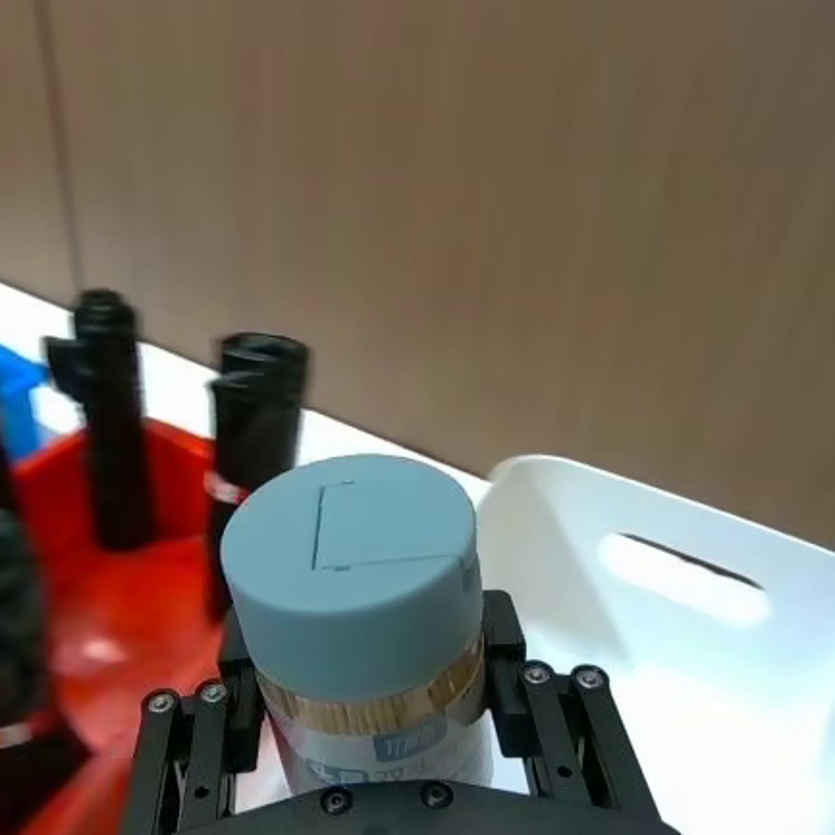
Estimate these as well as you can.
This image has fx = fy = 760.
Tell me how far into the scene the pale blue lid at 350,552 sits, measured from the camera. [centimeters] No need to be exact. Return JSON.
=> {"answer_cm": 12}
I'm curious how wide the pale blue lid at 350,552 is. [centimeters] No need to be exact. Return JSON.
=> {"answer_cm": 4}
